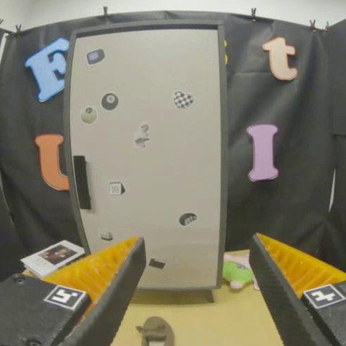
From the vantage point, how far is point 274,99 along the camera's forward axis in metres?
1.021

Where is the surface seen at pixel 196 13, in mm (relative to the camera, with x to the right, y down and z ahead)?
(102, -967, 902)

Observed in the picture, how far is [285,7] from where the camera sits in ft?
2.823

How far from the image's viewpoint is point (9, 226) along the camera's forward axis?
100.4cm

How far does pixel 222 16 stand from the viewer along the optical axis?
2.966ft

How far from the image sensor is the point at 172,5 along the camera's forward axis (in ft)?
3.021

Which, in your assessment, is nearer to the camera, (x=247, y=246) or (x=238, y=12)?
(x=238, y=12)

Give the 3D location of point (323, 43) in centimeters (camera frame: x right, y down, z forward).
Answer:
(85.5, -83.0, 86.0)

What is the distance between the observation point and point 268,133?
1.056 metres

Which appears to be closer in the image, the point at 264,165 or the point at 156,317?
the point at 156,317

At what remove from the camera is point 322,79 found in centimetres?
93.3

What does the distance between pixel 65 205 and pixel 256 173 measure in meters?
1.007

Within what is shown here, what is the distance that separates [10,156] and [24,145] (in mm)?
114

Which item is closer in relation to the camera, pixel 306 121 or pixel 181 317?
pixel 181 317

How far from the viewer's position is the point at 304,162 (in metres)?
1.080

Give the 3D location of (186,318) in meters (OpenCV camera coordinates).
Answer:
(0.030, 0.548, 0.579)

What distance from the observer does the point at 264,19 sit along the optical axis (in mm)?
888

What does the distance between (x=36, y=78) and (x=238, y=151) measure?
3.792 ft

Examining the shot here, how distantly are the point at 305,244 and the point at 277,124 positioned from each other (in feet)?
2.878

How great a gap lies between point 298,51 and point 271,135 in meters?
0.588

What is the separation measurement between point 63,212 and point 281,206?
3.879 ft
